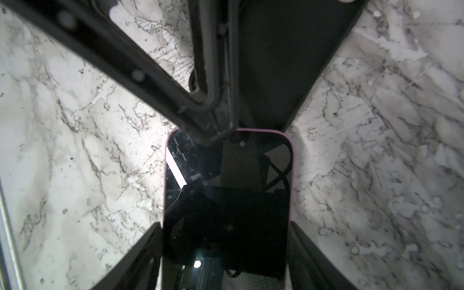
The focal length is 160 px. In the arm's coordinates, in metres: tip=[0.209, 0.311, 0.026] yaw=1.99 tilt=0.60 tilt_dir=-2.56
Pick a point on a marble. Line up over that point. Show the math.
Marble: pixel (376, 130)
Where the gripper would land: (224, 227)
Offset right in the image ≈ 0.096 m
Offset up in the image ≈ 0.057 m
Image right, in the arm's axes = (cos(yaw), sin(yaw)) = (cos(1.99), sin(1.99)) = (-0.407, 0.913)
Image up, in the arm's axes = (-sin(yaw), cos(yaw)) = (-0.913, -0.407)
Move = offset right × image right + offset up × image up = 0.096 × (-0.407, 0.913) + 0.057 × (-0.913, -0.407) = (-0.091, 0.064) m
Goal = tip + move = (0.209, 0.311) + (-0.091, 0.064) = (0.118, 0.375) m
Length of the move = √((-0.091)² + 0.064²) = 0.111 m
Lined up already (within 0.02 m)? 0.111 ≥ 0.02, so no
